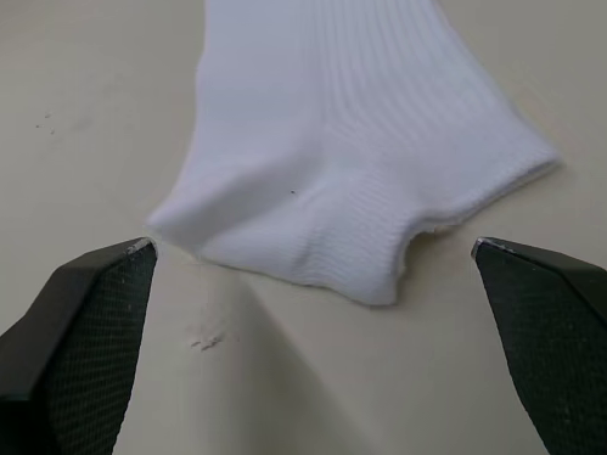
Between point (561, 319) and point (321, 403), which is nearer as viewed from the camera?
point (561, 319)

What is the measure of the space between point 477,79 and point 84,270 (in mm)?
104

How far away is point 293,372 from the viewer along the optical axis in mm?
113

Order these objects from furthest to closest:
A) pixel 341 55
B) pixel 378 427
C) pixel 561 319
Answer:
pixel 341 55
pixel 378 427
pixel 561 319

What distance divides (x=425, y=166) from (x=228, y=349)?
66mm

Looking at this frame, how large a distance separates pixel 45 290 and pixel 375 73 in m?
0.103

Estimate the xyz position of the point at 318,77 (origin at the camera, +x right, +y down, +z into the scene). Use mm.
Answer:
(4, -44, 139)

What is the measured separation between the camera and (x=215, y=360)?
0.118 meters

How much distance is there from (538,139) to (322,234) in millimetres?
55

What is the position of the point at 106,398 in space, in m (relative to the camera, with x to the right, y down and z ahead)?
(-0.030, 0.026, 0.073)

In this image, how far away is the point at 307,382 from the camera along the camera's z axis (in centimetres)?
11.1

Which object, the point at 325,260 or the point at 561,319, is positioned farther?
the point at 325,260

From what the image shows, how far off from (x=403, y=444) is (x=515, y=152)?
69 mm

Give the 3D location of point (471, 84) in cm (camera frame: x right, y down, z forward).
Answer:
(4.3, -3.7, 12.4)

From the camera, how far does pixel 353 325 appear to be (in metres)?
0.112

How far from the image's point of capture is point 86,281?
0.069 metres

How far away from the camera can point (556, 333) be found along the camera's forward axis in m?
0.076

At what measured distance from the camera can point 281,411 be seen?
0.110 meters

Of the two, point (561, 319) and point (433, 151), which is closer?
point (561, 319)

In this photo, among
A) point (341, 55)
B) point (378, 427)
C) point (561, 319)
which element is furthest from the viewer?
point (341, 55)

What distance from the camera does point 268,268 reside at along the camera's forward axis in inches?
4.77

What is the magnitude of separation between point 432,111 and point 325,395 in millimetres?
74

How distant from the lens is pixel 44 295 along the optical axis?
0.222 feet
